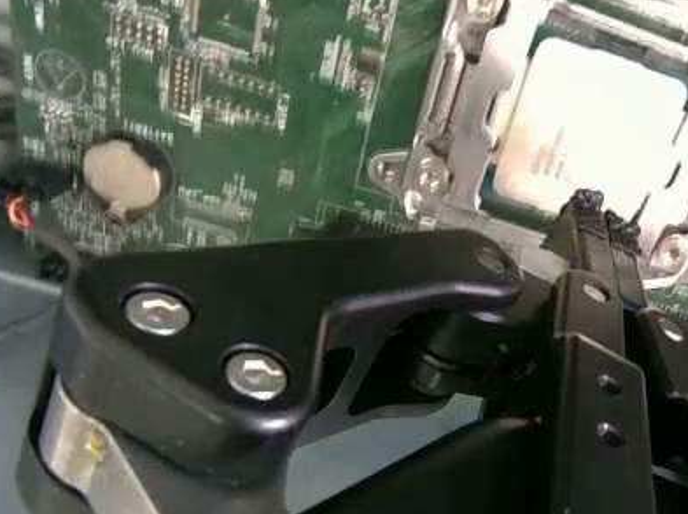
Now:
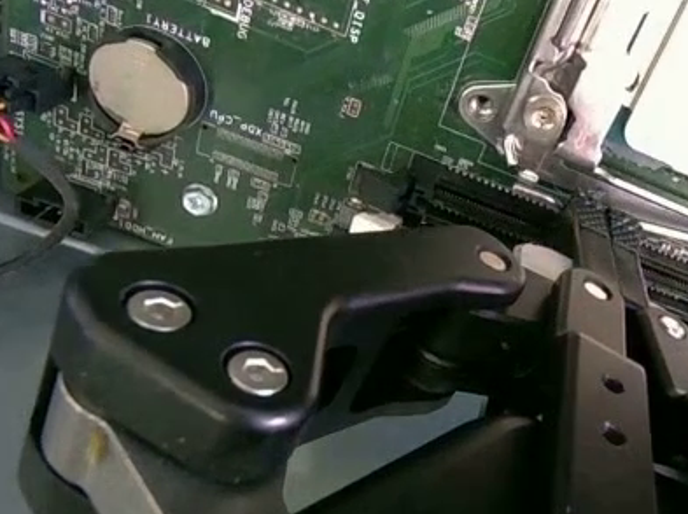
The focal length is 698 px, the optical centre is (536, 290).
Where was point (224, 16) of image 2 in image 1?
[182, 117]
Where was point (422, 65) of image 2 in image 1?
[336, 142]
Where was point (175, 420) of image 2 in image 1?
on the gripper
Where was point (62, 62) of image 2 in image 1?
[63, 159]
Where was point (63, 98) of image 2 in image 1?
[67, 186]
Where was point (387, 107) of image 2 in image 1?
[314, 175]
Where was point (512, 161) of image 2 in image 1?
[411, 210]
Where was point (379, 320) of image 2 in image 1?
on the gripper
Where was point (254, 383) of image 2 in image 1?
on the gripper
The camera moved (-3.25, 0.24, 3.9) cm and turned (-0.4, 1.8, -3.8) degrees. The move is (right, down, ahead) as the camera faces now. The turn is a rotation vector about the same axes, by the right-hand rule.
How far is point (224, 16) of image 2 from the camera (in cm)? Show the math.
Same point in image 1: (182, 117)
Lens distortion: small
Without the rotation = (182, 117) rotated by (0.4, -1.8, 3.8) degrees = (166, 85)
Shift in y = 85 − 16 = 69 px
Pixels from centre = 85 − 290 = -205 px
Depth = (focal length × move down − pixels from centre × move ahead) ÷ shift = (698 × 0.24 − (-205) × 3.9) ÷ 69 = (167.52 − (-799.5)) ÷ 69 = 967.02 ÷ 69 = 14.0 cm
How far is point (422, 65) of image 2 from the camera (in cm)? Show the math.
Same point in image 1: (336, 142)
Lens distortion: small
Without the rotation = (336, 142) rotated by (0.4, -1.8, 3.8) degrees = (322, 122)
Shift in x = 322 − 422 = -100 px
Pixels from centre = 322 − 536 = -214 px
Depth = (focal length × move right − pixels from centre × move ahead) ÷ shift = (698 × (-3.25) − (-214) × 3.9) ÷ (-100) = (-2268.5 − (-834.6)) ÷ (-100) = -1433.9 ÷ (-100) = 14.3 cm
